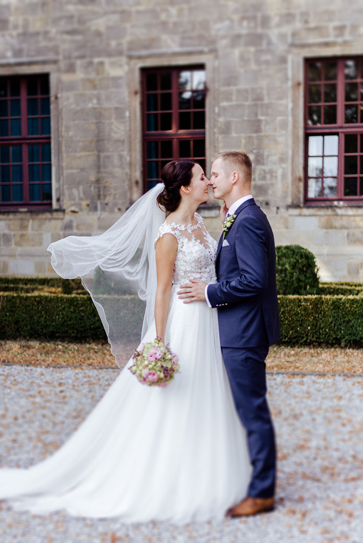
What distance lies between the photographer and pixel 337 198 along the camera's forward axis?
410 inches

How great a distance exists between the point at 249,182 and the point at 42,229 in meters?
8.59

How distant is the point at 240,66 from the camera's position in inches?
404

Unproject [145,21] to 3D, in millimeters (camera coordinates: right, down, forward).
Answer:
(-675, -4679, 10492)

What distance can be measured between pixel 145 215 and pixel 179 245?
20.0 inches

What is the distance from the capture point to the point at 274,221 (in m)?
10.3

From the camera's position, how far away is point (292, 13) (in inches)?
395

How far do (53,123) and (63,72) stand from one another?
1.00 m

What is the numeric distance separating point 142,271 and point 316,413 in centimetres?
201

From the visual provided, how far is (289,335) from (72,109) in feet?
21.4

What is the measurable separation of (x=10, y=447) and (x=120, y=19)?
8999 millimetres

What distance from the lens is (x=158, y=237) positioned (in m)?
3.12

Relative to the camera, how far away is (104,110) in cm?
1075

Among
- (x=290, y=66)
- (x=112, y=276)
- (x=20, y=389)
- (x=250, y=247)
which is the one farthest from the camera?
(x=290, y=66)

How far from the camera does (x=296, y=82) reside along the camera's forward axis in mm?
10133

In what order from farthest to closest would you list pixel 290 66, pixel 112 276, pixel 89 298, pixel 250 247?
pixel 290 66
pixel 89 298
pixel 112 276
pixel 250 247

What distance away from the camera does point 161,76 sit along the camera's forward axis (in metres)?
10.8

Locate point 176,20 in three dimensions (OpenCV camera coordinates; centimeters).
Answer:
(-9, -465, 1038)

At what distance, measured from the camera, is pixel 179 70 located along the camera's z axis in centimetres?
1076

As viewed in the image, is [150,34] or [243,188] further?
[150,34]

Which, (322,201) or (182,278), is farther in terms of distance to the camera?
(322,201)

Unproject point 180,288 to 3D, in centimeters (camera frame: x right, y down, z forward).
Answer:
(-1, 10, 314)

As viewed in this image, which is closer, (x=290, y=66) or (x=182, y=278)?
(x=182, y=278)
